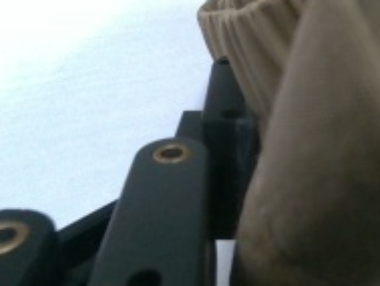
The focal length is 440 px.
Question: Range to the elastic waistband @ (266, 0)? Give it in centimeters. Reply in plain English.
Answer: The camera sees the elastic waistband @ (266, 0) at a depth of 9.3 centimeters.

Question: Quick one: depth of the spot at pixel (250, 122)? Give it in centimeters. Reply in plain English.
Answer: The photo places the spot at pixel (250, 122) at a depth of 9.7 centimeters.

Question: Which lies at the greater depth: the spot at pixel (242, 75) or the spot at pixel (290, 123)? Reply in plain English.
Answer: Of the spot at pixel (242, 75) and the spot at pixel (290, 123), the one sitting further away is the spot at pixel (242, 75).

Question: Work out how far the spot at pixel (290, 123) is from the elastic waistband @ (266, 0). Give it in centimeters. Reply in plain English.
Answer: The real-world distance between the spot at pixel (290, 123) and the elastic waistband @ (266, 0) is approximately 4.1 centimeters.

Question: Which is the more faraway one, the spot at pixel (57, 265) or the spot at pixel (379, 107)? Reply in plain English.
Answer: Comparing how far the spot at pixel (57, 265) and the spot at pixel (379, 107) are from the camera, the farther is the spot at pixel (57, 265).

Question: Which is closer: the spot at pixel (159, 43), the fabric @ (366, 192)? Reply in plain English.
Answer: Comparing the spot at pixel (159, 43) and the fabric @ (366, 192), the smaller distance from the camera belongs to the fabric @ (366, 192).

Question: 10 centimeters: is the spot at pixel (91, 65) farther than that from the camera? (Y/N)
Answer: Y

